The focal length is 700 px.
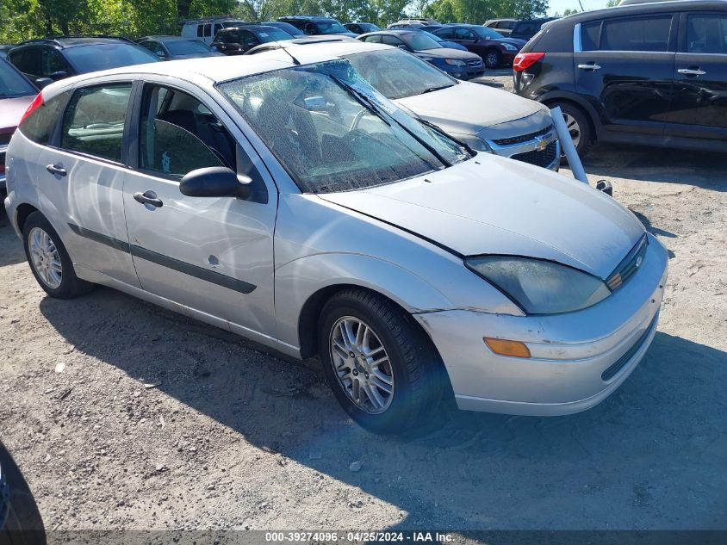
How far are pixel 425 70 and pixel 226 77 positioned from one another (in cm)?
448

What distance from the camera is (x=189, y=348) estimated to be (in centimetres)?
435

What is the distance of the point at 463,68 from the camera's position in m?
16.8

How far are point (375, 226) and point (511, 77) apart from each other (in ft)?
59.4

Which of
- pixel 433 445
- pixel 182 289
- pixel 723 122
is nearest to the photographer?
pixel 433 445

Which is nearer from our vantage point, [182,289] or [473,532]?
[473,532]

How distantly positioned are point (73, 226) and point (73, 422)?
145 centimetres

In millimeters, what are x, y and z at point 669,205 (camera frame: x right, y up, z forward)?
(2922, 641, 6658)

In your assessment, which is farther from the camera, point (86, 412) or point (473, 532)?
point (86, 412)

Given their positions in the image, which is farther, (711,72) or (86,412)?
(711,72)

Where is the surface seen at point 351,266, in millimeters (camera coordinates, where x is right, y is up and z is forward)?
(-56, 27, 3143)

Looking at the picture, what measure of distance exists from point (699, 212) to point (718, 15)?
256 cm

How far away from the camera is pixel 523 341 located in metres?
2.86

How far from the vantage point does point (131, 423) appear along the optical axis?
363 cm

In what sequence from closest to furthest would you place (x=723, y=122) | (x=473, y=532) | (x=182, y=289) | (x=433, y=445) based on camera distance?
(x=473, y=532)
(x=433, y=445)
(x=182, y=289)
(x=723, y=122)

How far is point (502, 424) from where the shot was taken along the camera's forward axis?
11.3 feet

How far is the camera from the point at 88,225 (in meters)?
4.42

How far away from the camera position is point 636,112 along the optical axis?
781 cm

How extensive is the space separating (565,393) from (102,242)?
2.94 m

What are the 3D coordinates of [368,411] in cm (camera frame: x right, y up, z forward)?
(2, -67, 337)

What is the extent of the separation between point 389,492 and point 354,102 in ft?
7.24

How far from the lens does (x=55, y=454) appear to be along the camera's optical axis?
343 centimetres

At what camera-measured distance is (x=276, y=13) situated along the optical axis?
194ft
